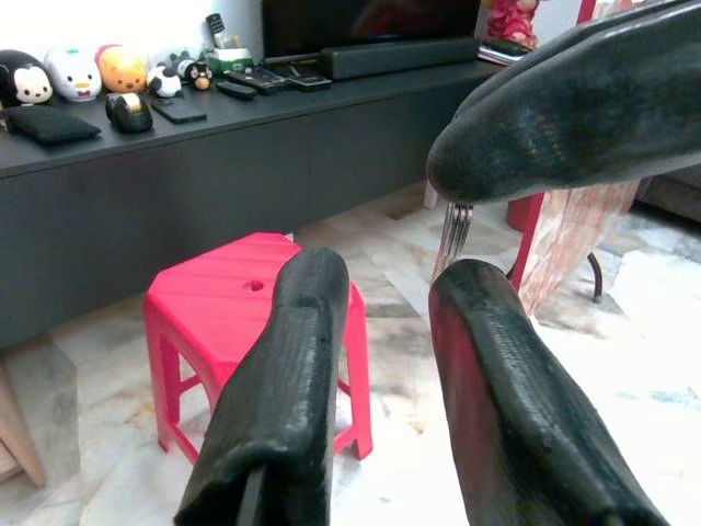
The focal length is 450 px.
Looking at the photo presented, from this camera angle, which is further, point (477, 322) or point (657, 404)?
point (657, 404)

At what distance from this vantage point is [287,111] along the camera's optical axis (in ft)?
3.475

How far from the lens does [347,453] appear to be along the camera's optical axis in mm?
958

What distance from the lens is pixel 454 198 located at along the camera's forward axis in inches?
4.15

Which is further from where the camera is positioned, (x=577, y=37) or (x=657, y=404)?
(x=657, y=404)

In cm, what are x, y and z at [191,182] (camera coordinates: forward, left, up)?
(96.4, 35.2, 16.9)

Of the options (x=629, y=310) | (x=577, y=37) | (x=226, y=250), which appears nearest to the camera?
(x=577, y=37)

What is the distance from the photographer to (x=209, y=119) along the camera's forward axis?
3.211 feet

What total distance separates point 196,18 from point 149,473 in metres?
1.139

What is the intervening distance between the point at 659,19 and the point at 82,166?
0.917 metres

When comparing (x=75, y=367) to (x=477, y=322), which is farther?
(x=75, y=367)

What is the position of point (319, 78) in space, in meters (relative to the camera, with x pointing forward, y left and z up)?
(1.265, 0.097, 0.518)

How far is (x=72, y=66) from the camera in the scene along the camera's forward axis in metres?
0.976

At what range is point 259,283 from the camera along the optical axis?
72.3 centimetres

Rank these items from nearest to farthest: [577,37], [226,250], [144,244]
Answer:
[577,37]
[226,250]
[144,244]

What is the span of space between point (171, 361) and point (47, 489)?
0.377m

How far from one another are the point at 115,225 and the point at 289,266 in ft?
3.011

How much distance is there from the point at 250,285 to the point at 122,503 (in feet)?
1.711

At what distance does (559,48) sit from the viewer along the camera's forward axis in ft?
0.328

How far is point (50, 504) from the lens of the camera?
83.5 centimetres

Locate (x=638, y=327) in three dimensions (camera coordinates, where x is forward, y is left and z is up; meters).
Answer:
(1.362, -0.875, -0.205)

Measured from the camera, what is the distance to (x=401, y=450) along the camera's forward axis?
0.971m

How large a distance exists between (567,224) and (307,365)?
985 millimetres
